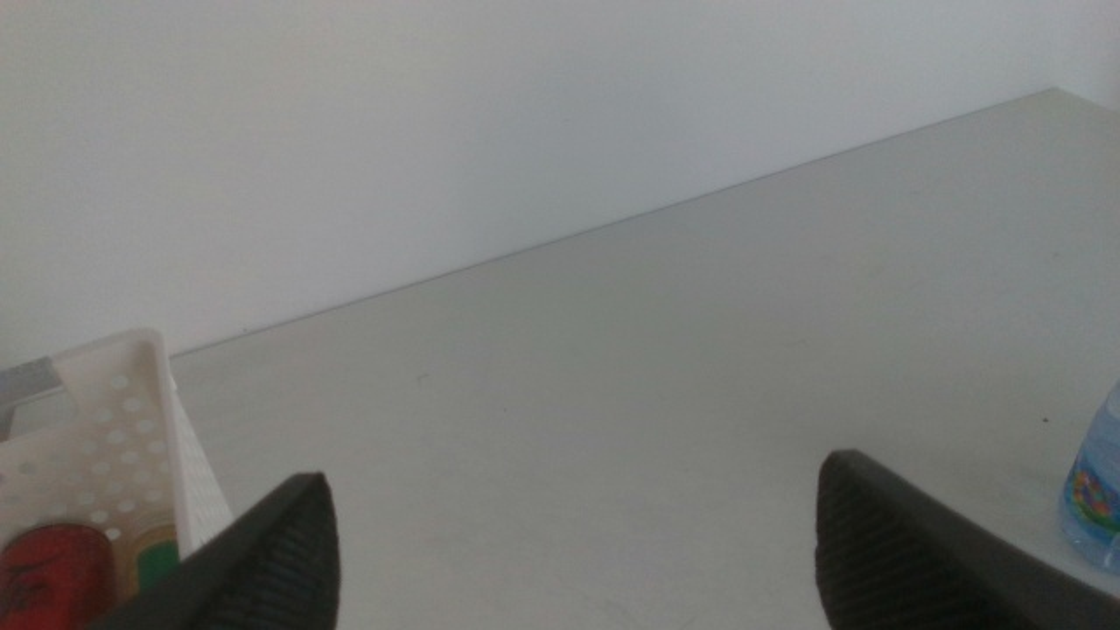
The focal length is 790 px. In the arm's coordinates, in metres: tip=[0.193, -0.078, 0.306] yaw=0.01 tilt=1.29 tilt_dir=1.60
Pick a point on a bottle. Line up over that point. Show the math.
Bottle: pixel (1098, 490)
Spot straight below the gripper: below the image
Offset right in the image ≈ 0.244 m
Offset up in the image ≈ 0.177 m
Image right, in the arm's axes = (cos(yaw), sin(yaw)) = (cos(0.01), sin(0.01)) = (1.000, 0.010)
Image up, in the arm's axes = (-sin(yaw), cos(yaw)) = (-0.010, 1.000)
Move = offset right × image right + offset up × image up = 0.244 × (1.000, 0.010) + 0.177 × (-0.010, 1.000) = (0.242, 0.179) m
New position = tip + move = (0.193, -0.078) + (0.242, 0.179) = (0.435, 0.101) m
Distance to move = √(0.242² + 0.179²) = 0.301 m
Lined up to begin with (within 0.02 m)? 0.301 ≥ 0.02, so no
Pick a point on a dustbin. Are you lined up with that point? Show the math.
Dustbin: pixel (123, 420)
Spot straight below the gripper: below the image
Offset right in the image ≈ -0.253 m
Offset up in the image ≈ 0.235 m
Image right, in the arm's axes = (cos(yaw), sin(yaw)) = (cos(0.01), sin(0.01)) = (1.000, 0.010)
Image up, in the arm's axes = (-sin(yaw), cos(yaw)) = (-0.010, 1.000)
Move = offset right × image right + offset up × image up = -0.253 × (1.000, 0.010) + 0.235 × (-0.010, 1.000) = (-0.255, 0.232) m
New position = tip + move = (0.193, -0.078) + (-0.255, 0.232) = (-0.062, 0.154) m
Distance to move = √((-0.255)² + 0.232²) = 0.345 m
Lined up (within 0.02 m)? 0.345 ≥ 0.02, so no
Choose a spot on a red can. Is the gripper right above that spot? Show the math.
Red can: pixel (53, 569)
Spot straight below the gripper: below the image
Offset right in the image ≈ -0.284 m
Offset up in the image ≈ 0.174 m
Image right, in the arm's axes = (cos(yaw), sin(yaw)) = (cos(0.01), sin(0.01)) = (1.000, 0.010)
Image up, in the arm's axes = (-sin(yaw), cos(yaw)) = (-0.010, 1.000)
Move = offset right × image right + offset up × image up = -0.284 × (1.000, 0.010) + 0.174 × (-0.010, 1.000) = (-0.286, 0.171) m
New position = tip + move = (0.193, -0.078) + (-0.286, 0.171) = (-0.093, 0.093) m
Distance to move = √((-0.286)² + 0.171²) = 0.333 m
Lined up (within 0.02 m)? 0.333 ≥ 0.02, so no
